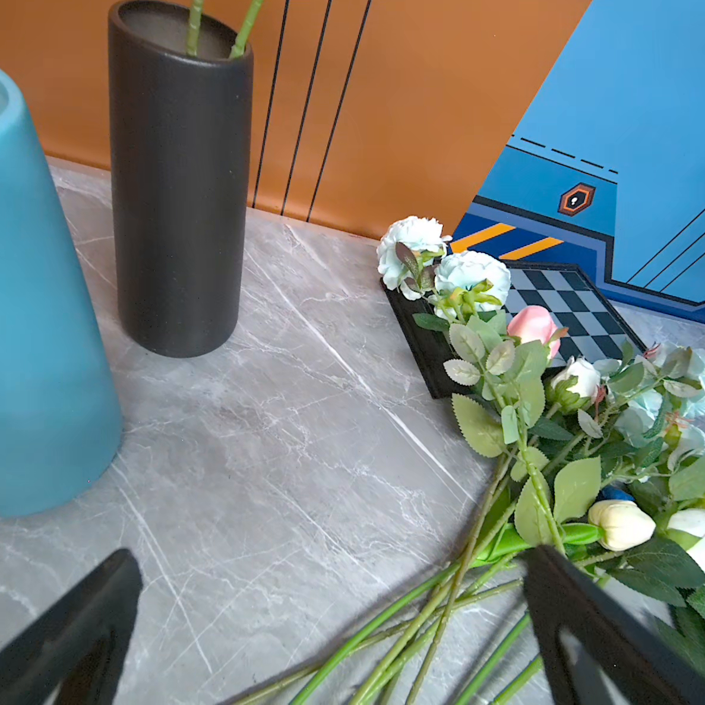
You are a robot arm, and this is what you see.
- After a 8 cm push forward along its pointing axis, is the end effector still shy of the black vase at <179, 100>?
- yes
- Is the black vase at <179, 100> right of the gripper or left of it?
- left
